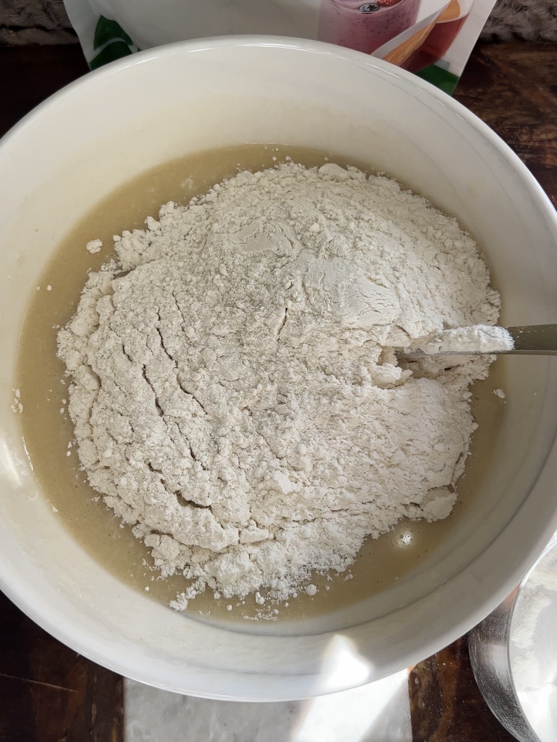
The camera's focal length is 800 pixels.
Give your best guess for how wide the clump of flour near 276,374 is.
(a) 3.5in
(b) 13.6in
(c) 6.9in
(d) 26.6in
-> c
